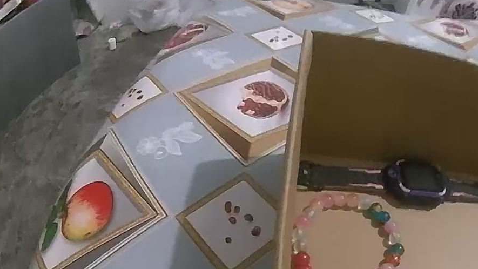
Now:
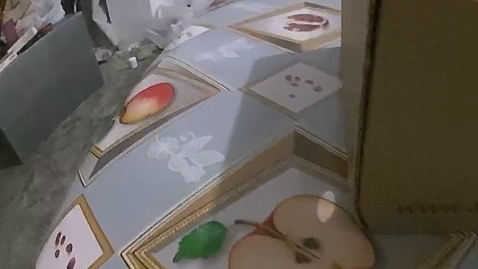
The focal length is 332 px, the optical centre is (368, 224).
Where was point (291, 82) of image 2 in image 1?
[230, 215]
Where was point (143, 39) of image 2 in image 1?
[125, 18]
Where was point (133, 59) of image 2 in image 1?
[112, 40]
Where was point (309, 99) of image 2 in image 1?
[245, 248]
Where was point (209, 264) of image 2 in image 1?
out of view
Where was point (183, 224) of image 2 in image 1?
out of view
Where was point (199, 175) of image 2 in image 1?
out of view
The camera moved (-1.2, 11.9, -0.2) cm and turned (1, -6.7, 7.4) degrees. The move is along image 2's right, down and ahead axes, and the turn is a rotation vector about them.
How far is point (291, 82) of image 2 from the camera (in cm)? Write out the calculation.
In image 1: (230, 215)
Lens distortion: too large to triangulate
Depth: about 23.5 cm
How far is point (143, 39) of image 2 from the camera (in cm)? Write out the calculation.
In image 1: (125, 18)
Lens distortion: too large to triangulate
Depth: about 122.8 cm
